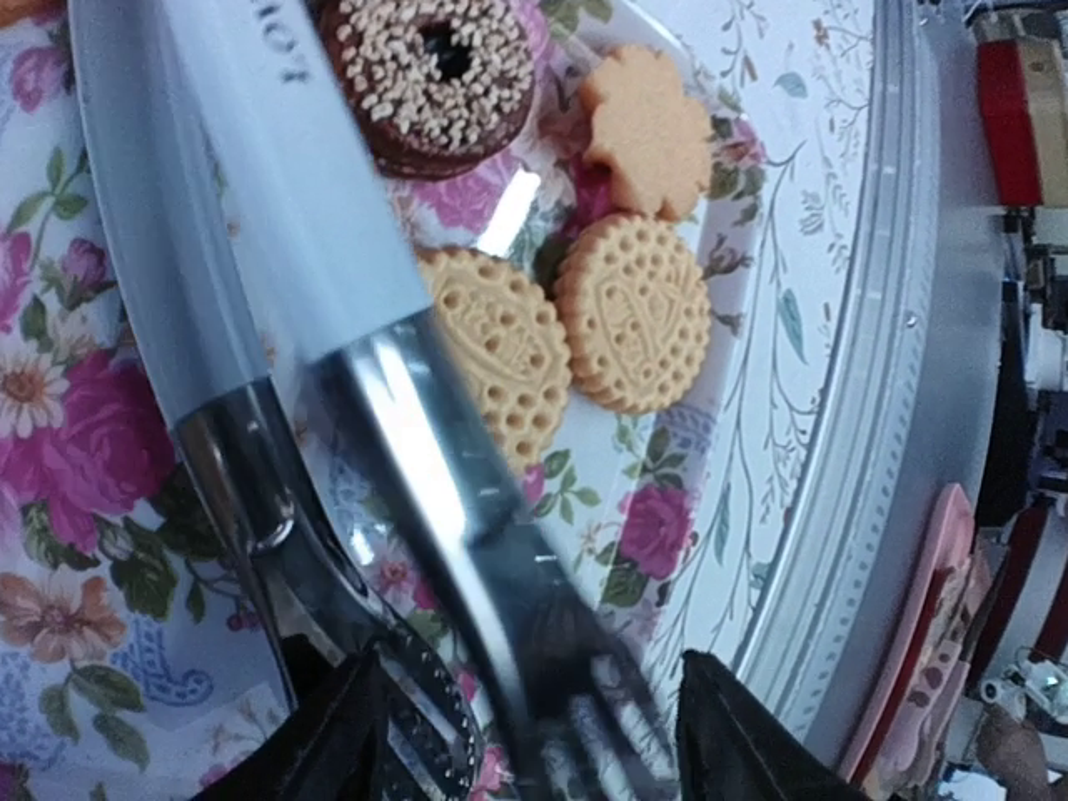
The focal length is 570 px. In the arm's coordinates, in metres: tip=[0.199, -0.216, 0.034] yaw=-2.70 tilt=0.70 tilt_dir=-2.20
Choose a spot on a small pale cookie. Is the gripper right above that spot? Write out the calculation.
Small pale cookie: pixel (631, 296)
Going straight down, the gripper lands at: (448, 614)
Error right in the image ≈ 0.042 m
Error up in the image ≈ 0.068 m
Image right, in the arm's axes = (cos(yaw), sin(yaw)) = (cos(-2.70), sin(-2.70)) = (-0.904, -0.427)
Image up, in the arm's axes = (-sin(yaw), cos(yaw)) = (0.427, -0.904)
Move = error right × image right + error up × image up = 0.042 × (-0.904, -0.427) + 0.068 × (0.427, -0.904) = (-0.009, -0.079) m
Goal = tip + move = (0.199, -0.216) + (-0.009, -0.079) = (0.190, -0.295) m
Distance to move = √((-0.009)² + (-0.079)²) = 0.080 m
Lined up (within 0.02 m)? 0.080 ≥ 0.02, so no
